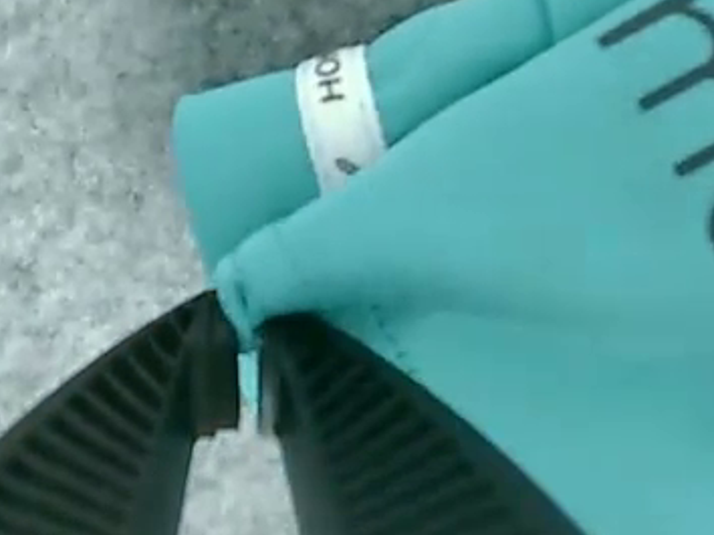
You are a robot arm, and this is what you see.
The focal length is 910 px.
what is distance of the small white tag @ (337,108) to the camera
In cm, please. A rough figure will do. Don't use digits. Twelve centimetres.
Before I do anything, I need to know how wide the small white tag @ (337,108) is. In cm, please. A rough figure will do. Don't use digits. One centimetre.
